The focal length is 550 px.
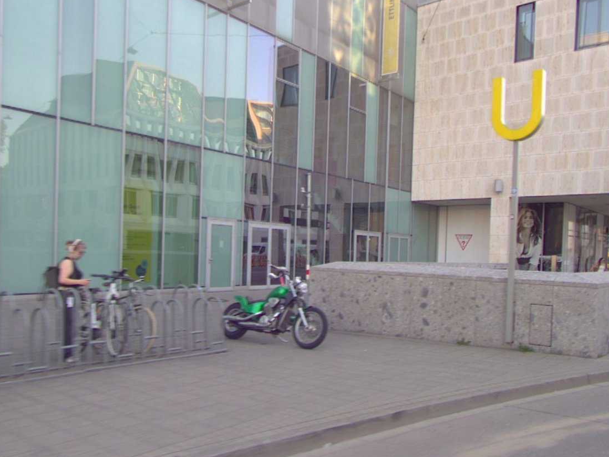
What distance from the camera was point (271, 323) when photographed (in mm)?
9064

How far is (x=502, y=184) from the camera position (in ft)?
86.3

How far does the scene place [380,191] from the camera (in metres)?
30.6

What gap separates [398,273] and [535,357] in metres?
2.97

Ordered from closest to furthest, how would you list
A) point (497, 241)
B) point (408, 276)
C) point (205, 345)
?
1. point (205, 345)
2. point (408, 276)
3. point (497, 241)

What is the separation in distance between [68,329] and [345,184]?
2570 centimetres

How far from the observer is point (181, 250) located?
25.6 metres

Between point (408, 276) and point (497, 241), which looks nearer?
point (408, 276)

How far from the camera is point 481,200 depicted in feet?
97.8

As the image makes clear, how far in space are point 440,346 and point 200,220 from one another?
415 inches

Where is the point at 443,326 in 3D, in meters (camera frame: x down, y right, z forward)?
(1.66, 2.43, 9.82)

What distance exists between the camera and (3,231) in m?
12.7

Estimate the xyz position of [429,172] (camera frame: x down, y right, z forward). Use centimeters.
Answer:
(-272, 633, 2887)

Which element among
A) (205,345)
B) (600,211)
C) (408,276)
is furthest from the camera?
(600,211)

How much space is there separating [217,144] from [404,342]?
11103 millimetres

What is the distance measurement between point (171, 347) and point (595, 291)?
6377mm

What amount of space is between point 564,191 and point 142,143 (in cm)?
3548

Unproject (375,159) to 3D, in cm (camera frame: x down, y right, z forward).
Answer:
(-311, 329, 2649)

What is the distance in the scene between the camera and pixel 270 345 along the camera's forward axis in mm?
8679

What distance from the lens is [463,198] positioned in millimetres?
29133

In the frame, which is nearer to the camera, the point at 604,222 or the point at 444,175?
the point at 444,175

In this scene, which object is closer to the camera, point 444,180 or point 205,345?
point 205,345

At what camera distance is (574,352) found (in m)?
8.54
